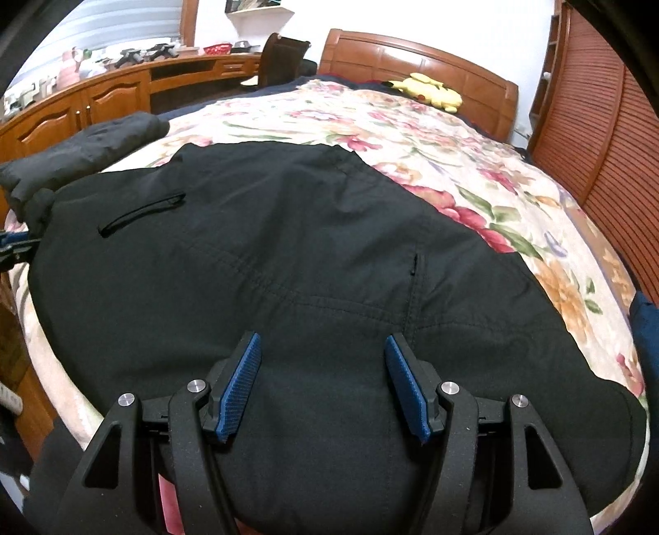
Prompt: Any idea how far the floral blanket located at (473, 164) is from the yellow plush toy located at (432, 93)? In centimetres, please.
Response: Approx. 106.8 cm.

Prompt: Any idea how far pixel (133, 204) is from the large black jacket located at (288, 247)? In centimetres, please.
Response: Approx. 15.6 cm.

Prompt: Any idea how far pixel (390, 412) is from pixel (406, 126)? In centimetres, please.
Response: Approx. 94.7 cm.

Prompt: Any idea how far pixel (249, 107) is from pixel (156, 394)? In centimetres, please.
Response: Approx. 85.4 cm.

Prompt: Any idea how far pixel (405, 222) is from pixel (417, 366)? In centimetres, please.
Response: Approx. 14.0 cm.

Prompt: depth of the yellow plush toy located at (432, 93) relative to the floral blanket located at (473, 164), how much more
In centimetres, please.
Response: Approx. 62.1 cm.

